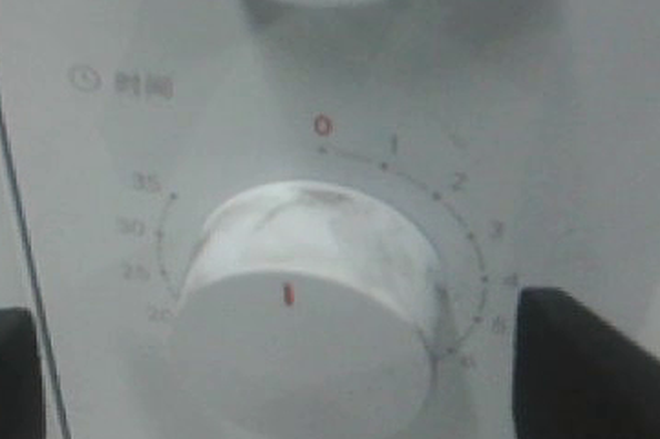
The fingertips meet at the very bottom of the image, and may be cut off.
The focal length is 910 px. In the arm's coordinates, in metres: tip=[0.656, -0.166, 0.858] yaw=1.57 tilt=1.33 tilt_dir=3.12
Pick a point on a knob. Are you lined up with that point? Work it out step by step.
Knob: pixel (311, 300)
Spot straight below the gripper: (305, 431)
Error right in the picture ≈ 0.000 m
Error up in the picture ≈ 0.007 m
Picture right, in the arm's axes = (cos(yaw), sin(yaw)) = (cos(1.57), sin(1.57)) = (0.001, 1.000)
Picture up, in the arm's axes = (-sin(yaw), cos(yaw)) = (-1.000, 0.001)
Move = error right * picture right + error up * picture up = 0.000 * (0.001, 1.000) + 0.007 * (-1.000, 0.001) = (-0.007, 0.000) m
Goal = tip + move = (0.656, -0.166) + (-0.007, 0.000) = (0.649, -0.166) m
Length of the move = sqrt((-0.007)^2 + 0.000^2) = 0.007 m
Lined up (within 0.02 m)? 0.007 < 0.02, so yes
